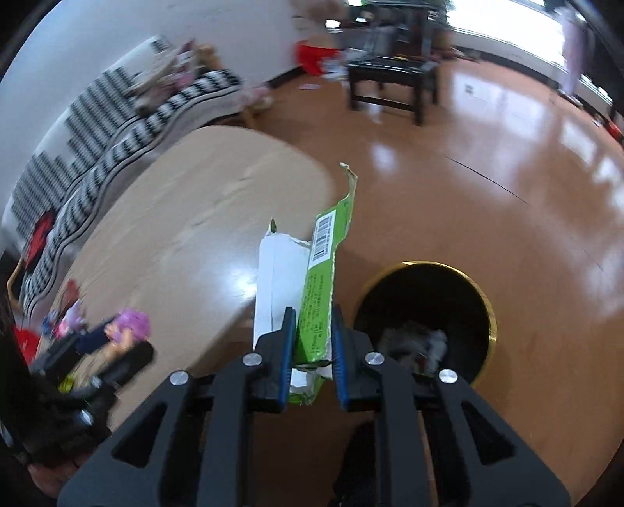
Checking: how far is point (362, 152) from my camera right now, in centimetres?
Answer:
It's about 93.1 cm away.
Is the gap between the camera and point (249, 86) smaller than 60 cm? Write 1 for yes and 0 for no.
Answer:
0
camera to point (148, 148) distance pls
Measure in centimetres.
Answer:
69.7 cm from the camera.
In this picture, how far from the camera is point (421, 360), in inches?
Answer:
It's about 19.0 in away.
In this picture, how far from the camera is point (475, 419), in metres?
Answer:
Approximately 0.046 m.
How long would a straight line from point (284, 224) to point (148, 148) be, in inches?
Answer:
approx 33.7 in
